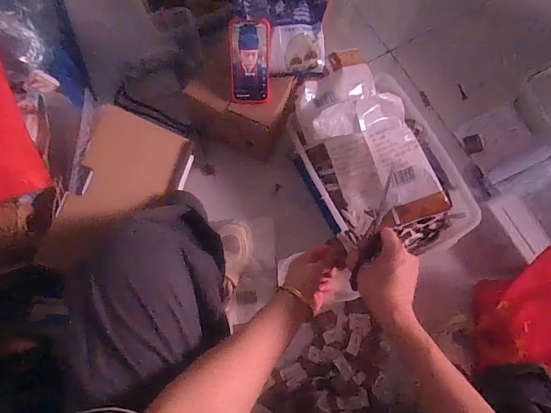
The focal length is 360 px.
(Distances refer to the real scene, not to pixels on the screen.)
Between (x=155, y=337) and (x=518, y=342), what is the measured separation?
0.662m

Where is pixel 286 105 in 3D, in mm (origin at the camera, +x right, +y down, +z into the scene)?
(24, -224, 807)

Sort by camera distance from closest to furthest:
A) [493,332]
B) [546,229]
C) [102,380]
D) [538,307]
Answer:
[102,380]
[538,307]
[493,332]
[546,229]

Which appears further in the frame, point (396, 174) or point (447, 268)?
point (447, 268)

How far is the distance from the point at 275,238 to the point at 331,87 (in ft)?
1.279

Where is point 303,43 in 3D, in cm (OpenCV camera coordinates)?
(5.7, -32.9, 73.1)

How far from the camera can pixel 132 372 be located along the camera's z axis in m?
0.360

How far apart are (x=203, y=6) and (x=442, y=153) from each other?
0.653 meters

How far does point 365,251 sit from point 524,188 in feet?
2.159

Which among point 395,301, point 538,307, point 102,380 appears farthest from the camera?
point 538,307

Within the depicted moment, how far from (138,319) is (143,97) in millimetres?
687

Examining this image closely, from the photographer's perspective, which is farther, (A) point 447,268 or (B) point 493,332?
(A) point 447,268

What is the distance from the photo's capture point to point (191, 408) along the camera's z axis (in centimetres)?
33.2

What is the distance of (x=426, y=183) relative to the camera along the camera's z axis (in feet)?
2.460

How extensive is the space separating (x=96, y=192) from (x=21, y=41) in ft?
1.094

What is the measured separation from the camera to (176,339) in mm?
392

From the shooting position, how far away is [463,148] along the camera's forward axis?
0.975m

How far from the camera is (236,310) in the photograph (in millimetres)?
812

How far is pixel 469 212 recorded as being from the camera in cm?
80.1

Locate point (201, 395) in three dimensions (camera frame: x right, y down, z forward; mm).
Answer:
(-71, 180, 345)

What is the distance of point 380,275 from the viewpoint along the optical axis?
0.449 m

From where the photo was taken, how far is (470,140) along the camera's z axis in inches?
38.39

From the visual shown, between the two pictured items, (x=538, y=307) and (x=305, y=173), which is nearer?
(x=538, y=307)
